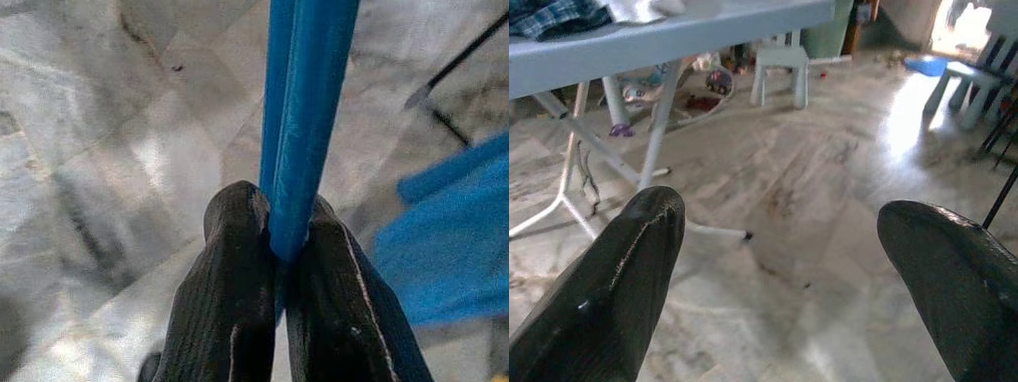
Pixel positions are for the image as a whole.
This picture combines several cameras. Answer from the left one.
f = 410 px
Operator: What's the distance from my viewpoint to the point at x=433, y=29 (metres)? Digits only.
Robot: 1.034
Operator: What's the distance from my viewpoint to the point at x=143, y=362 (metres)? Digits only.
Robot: 0.694
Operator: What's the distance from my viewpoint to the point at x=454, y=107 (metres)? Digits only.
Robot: 0.980
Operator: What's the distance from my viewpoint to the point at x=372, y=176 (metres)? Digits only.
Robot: 0.902
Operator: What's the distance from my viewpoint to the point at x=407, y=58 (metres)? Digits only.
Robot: 0.995
